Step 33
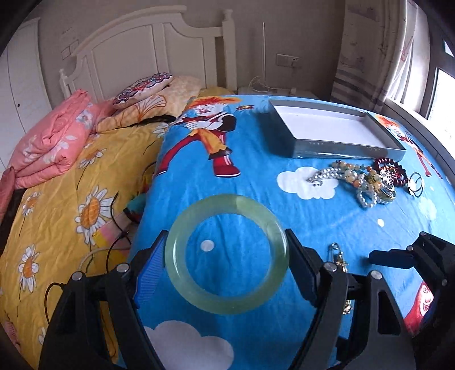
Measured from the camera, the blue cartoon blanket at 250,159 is 24.3 centimeters away.
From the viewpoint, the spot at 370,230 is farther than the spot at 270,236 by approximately 5.2 centimeters.
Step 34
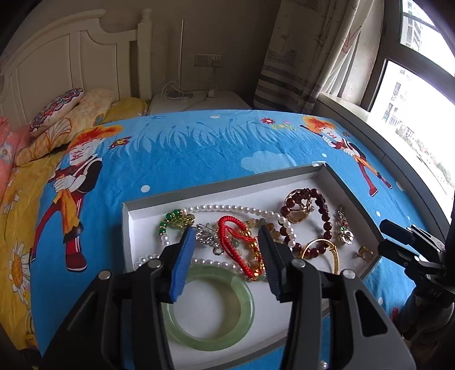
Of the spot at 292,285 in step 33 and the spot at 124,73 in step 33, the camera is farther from the spot at 124,73 in step 33.
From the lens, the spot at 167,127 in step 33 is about 68.4 centimeters away.
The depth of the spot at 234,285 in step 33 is 13.2 centimeters.
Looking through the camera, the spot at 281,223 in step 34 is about 17.9 centimeters away.
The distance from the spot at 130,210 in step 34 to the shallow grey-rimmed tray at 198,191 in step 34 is 7.8 centimeters.
